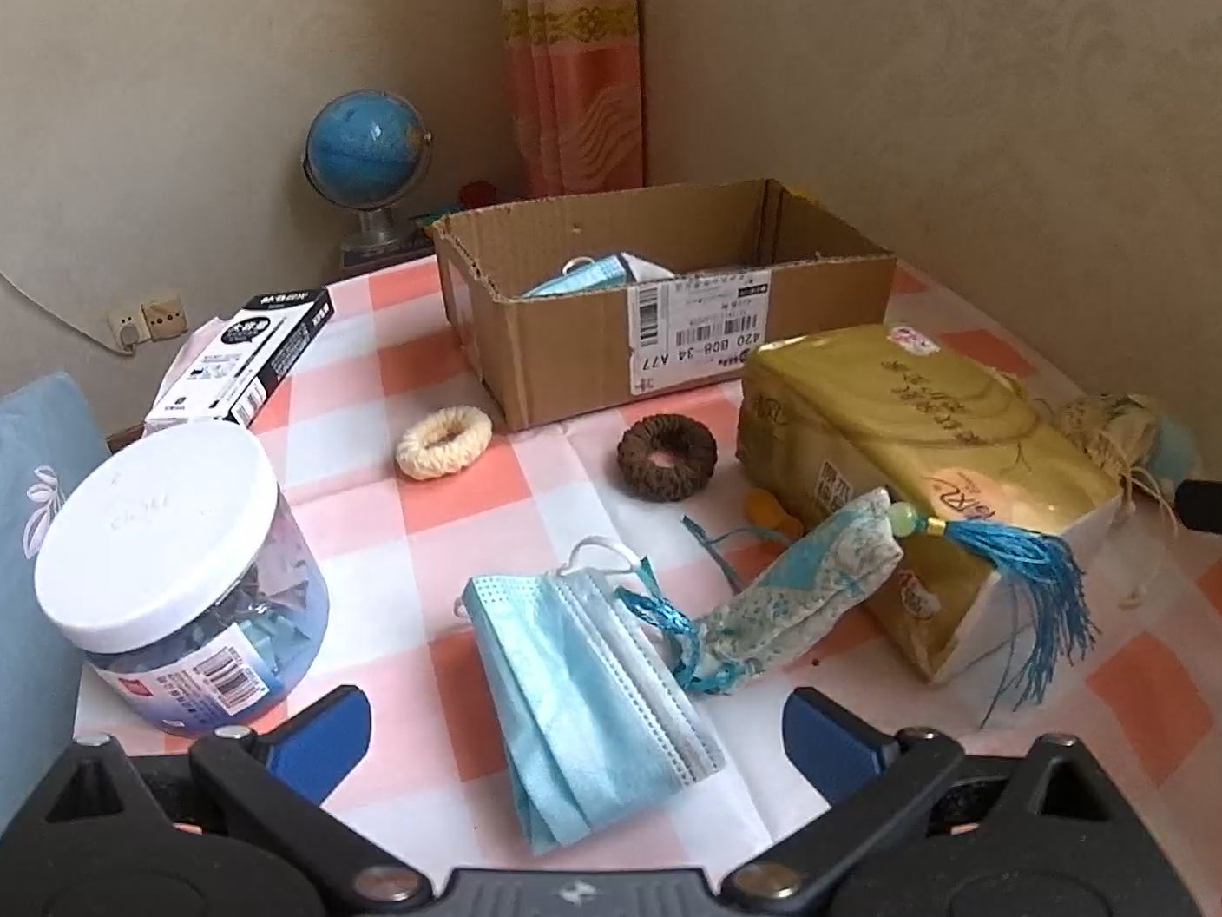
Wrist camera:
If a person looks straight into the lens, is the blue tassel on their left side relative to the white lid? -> yes
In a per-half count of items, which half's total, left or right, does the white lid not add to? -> right
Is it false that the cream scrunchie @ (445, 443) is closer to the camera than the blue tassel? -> yes
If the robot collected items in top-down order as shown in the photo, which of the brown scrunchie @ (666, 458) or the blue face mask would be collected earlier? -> the brown scrunchie
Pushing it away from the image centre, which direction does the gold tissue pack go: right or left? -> right
